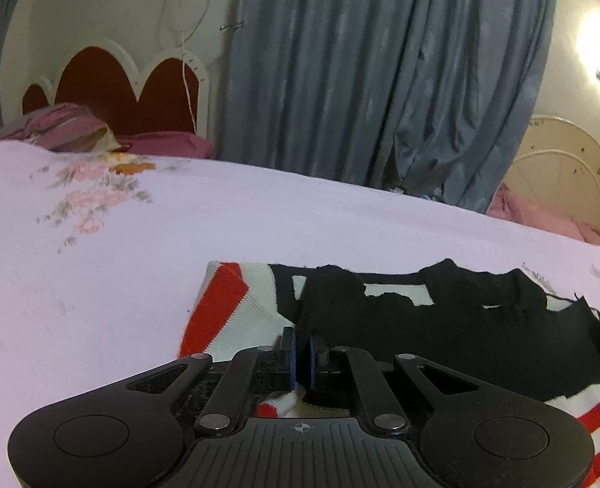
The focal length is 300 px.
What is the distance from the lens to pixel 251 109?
127.6 centimetres

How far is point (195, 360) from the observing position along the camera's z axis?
0.09 metres

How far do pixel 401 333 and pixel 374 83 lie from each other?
4.299 feet

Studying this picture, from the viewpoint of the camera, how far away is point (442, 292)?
0.22 meters

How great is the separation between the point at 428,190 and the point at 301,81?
77.4 centimetres

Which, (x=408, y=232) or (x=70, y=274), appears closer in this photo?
(x=70, y=274)

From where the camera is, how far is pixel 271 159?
1.40m

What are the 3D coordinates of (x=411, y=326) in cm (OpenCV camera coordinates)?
(7.0, 5.1, 17.3)

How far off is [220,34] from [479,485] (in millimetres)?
1588

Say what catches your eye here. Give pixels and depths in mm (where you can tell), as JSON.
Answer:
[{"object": "pale lilac sheet", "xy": [262, 227], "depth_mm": 262}, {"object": "cream footboard", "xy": [561, 175]}]

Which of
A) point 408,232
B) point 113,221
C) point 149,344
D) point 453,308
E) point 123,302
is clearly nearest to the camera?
point 149,344

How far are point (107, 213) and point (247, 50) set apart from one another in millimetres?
1224

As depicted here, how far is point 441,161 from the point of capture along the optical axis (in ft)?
3.92

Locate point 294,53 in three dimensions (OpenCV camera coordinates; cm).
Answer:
(-2.5, -85.0, 113.4)

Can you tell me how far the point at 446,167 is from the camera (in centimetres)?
122.2

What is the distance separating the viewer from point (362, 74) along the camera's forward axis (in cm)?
115.9

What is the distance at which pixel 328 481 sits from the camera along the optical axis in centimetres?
4.1

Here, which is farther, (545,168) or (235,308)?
(545,168)
